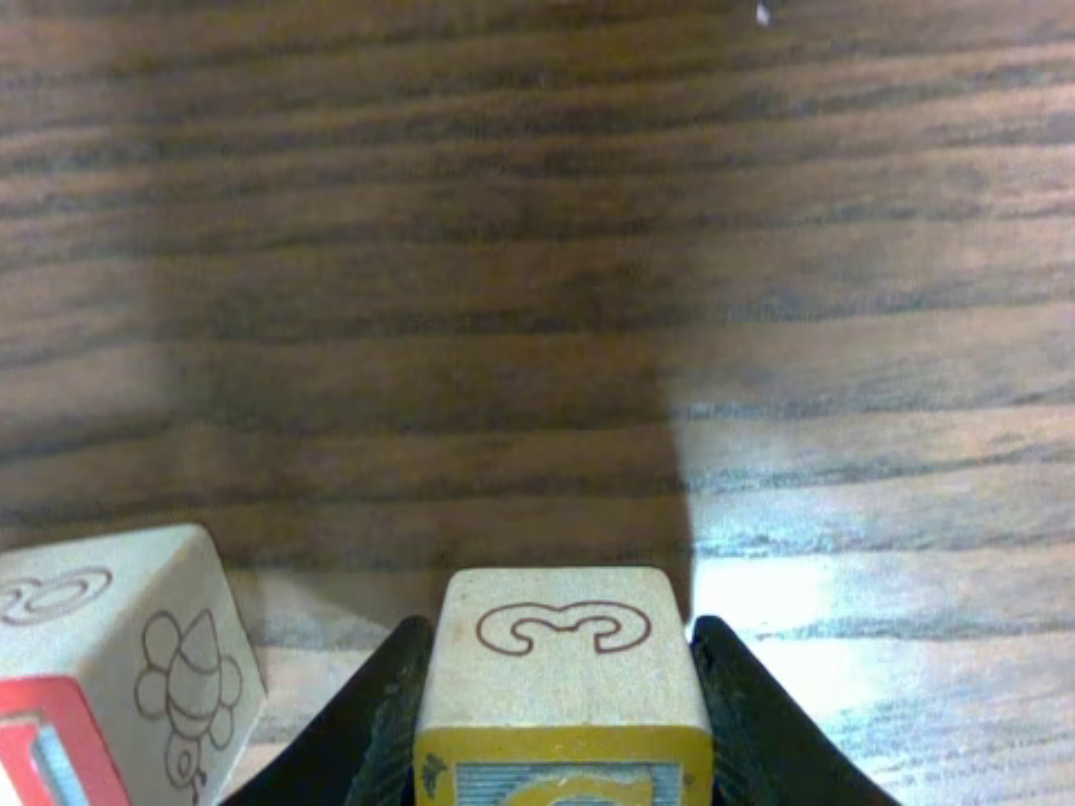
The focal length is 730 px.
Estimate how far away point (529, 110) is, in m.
0.081
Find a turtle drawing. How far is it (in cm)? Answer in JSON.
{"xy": [189, 681], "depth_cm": 8.5}
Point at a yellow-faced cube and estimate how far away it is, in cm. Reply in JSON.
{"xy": [561, 708], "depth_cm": 7.1}
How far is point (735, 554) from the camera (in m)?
0.099
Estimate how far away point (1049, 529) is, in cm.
9.9
